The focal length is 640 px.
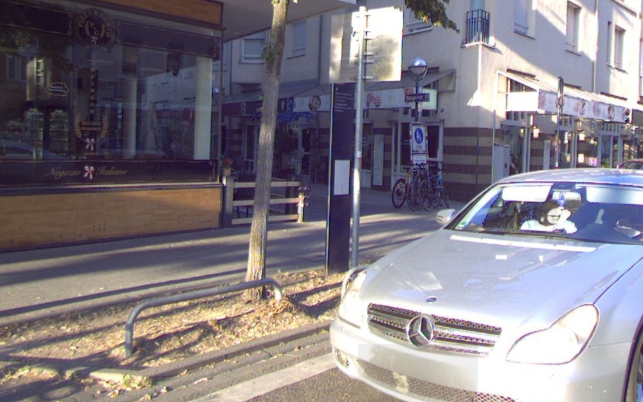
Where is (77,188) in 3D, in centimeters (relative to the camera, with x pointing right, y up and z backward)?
(-331, 17, -872)

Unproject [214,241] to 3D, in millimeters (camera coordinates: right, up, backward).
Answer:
(-1574, -561, -9485)

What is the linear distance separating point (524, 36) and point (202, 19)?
11907 mm

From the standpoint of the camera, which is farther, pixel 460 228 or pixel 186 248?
pixel 186 248

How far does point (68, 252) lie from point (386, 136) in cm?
1375

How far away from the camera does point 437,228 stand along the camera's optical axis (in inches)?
193

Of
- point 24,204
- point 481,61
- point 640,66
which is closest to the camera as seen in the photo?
point 24,204

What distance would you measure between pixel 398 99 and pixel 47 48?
9.94 metres

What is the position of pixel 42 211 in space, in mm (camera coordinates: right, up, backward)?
(-3655, -118, -8430)

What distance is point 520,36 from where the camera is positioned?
18542 mm

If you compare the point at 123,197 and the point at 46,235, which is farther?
the point at 123,197

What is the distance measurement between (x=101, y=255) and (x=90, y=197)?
3.80 feet

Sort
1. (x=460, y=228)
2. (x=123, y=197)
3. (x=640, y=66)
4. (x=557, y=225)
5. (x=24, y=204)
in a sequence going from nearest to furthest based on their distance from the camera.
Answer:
(x=460, y=228)
(x=557, y=225)
(x=24, y=204)
(x=123, y=197)
(x=640, y=66)

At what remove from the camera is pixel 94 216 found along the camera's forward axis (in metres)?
8.95

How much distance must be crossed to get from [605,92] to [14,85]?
19891mm

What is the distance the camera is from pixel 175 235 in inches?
386

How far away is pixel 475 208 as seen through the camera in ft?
17.0

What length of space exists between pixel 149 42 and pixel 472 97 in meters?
10.5

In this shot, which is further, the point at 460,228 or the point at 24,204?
the point at 24,204

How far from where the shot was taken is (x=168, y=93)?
64.2 ft

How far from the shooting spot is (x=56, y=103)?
58.9 feet

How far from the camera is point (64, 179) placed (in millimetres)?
8561

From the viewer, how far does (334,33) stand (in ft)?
23.3
